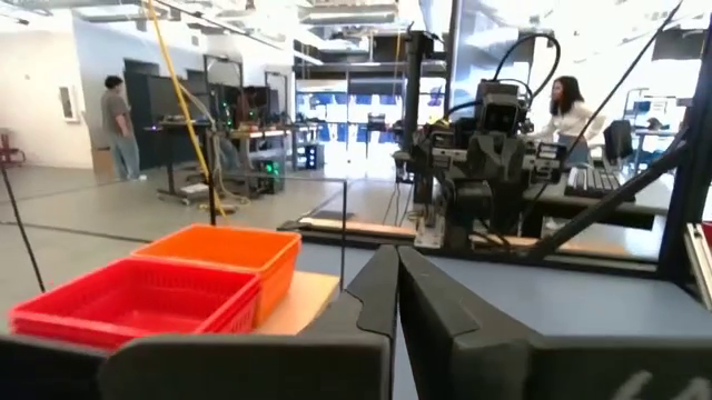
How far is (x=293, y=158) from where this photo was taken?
4432 millimetres

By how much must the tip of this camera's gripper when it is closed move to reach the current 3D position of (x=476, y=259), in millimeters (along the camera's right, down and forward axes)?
(230, 95, 624)

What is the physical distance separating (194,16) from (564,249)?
4788 mm

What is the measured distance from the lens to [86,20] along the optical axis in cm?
447.2

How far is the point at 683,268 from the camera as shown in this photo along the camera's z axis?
0.66 m

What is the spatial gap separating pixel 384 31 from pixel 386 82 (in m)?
0.69

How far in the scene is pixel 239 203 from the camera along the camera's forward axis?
369.2 centimetres

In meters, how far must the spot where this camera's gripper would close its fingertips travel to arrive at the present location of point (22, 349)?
0.32

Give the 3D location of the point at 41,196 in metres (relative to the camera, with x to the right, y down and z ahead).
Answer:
(-3.512, -0.081, 3.941)

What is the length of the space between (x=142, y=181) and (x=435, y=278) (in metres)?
5.33

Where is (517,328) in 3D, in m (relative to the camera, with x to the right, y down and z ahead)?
(0.026, 0.021, 0.059)

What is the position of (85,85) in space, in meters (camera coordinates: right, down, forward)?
(-3.503, -1.516, 4.554)

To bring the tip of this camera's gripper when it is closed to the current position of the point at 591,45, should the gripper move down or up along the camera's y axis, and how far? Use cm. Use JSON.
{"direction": "up", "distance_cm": 159.2}

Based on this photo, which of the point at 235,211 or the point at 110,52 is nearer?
the point at 235,211

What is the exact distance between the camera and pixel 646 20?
3284mm

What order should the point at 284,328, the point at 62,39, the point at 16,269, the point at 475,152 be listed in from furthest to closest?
the point at 62,39 > the point at 16,269 > the point at 475,152 > the point at 284,328

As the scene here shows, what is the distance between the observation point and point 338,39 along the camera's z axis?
4602 millimetres

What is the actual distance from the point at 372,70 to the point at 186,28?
2447 mm

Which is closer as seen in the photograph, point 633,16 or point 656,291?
point 656,291

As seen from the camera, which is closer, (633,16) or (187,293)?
(187,293)

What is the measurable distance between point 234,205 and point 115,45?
3.07 meters

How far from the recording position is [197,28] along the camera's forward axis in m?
4.55

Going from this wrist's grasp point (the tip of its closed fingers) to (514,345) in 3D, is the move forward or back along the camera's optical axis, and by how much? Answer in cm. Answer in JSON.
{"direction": "back", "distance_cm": 7.0}

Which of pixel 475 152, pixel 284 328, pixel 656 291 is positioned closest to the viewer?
pixel 284 328

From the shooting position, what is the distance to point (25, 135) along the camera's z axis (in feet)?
15.47

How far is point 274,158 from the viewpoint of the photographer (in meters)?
4.13

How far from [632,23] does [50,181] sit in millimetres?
6683
